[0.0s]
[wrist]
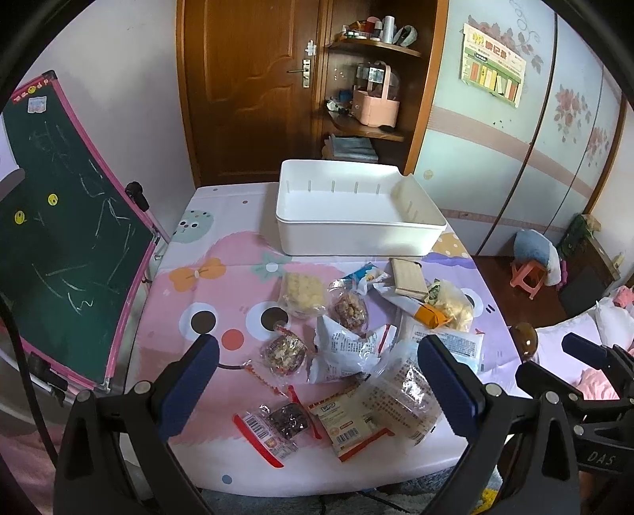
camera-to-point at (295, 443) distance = 0.238 m.
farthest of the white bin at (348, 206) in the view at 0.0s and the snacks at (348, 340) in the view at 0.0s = The white bin.
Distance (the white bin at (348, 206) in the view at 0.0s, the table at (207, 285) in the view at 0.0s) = 0.364 m.
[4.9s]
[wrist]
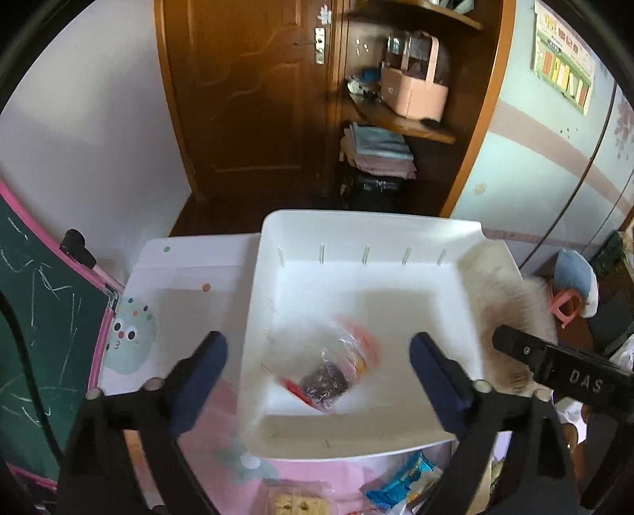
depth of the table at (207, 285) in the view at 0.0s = 0.390 m.
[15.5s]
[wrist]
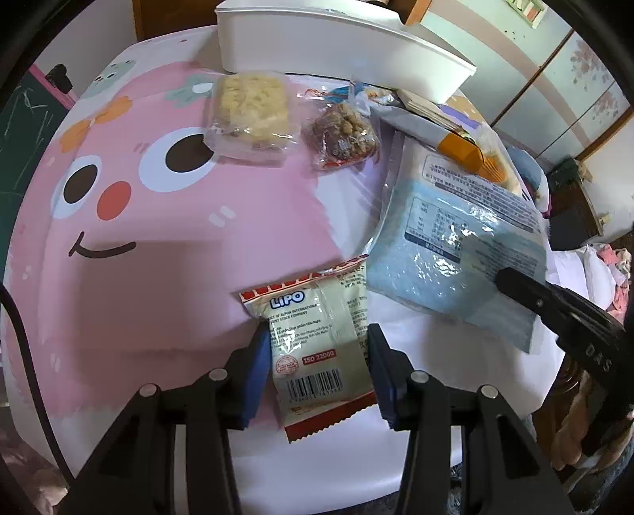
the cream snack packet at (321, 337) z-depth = 0.116 m.
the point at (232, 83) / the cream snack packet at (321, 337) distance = 0.202 m.
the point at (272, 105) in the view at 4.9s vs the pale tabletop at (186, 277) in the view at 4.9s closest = The pale tabletop at (186, 277) in the view at 4.9s.
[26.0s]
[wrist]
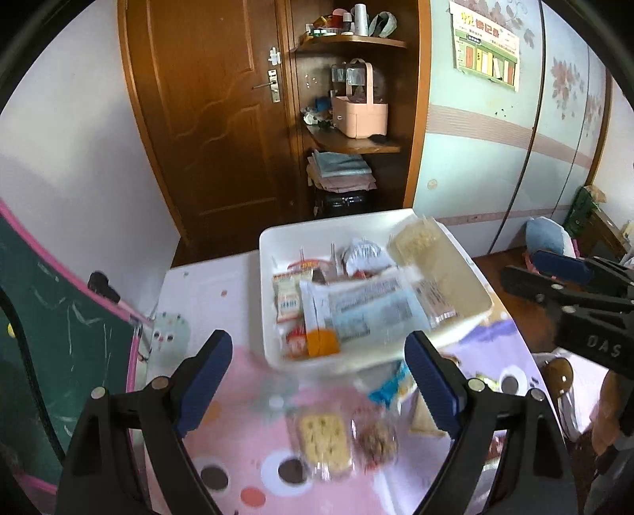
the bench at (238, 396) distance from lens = 0.304 m.
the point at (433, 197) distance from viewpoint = 0.940 m.
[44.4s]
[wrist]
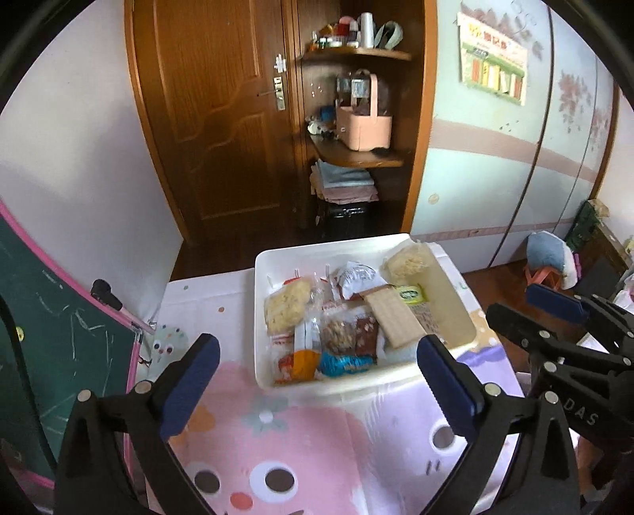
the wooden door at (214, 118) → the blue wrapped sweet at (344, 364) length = 1.345 m.
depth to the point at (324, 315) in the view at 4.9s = 0.292 m.
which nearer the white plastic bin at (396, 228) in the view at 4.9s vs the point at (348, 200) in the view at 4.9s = The white plastic bin at (396, 228) in the view at 4.9s.
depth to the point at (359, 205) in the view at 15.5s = 0.170 m.
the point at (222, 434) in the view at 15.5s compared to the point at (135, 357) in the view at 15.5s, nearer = The point at (222, 434) in the view at 15.5s.
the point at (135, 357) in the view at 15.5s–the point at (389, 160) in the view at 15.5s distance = 0.237 m.
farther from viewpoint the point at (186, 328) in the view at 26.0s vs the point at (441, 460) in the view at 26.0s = The point at (186, 328) in the view at 26.0s.
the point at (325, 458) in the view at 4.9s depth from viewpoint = 0.130 m.
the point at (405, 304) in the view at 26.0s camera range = 0.327 m.
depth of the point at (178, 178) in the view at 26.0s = 1.261 m.
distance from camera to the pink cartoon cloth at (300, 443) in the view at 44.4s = 0.282 m.
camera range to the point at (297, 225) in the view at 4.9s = 0.281 m.
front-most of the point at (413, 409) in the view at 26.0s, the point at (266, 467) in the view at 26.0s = The point at (266, 467) in the view at 26.0s.
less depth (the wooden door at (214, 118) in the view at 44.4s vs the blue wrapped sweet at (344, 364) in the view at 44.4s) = The blue wrapped sweet.
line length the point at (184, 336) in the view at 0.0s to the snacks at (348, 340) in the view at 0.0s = 0.243 m.
